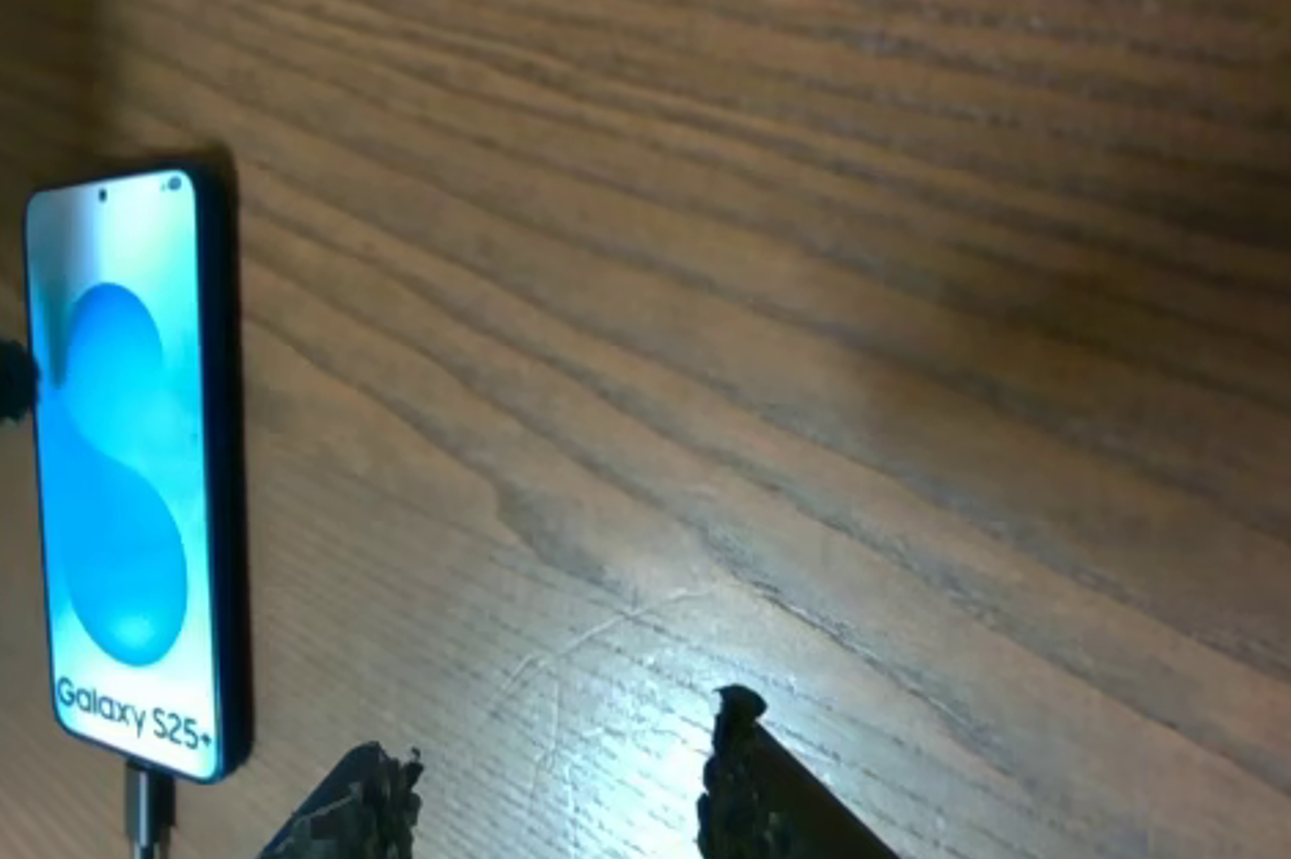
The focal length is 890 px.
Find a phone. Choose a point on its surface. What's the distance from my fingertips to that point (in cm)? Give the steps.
Where the fingertips would meet: pixel (523, 810), depth ≈ 9.5 cm
Phone: pixel (133, 292), depth ≈ 22.2 cm
Ahead = object depth - fingertip depth = 22.2 - 9.5 = 12.7 cm
Right of the fingertips ≈ -9.8 cm
Down from the fingertips ≈ -8.3 cm
Straight-line distance = √(ahead² + right² + down²) = √(12.7² + (-9.8)² + (-8.3)²) = 18.1 cm
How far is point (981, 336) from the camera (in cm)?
14.0
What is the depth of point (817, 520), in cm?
15.6
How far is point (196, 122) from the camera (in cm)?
21.8
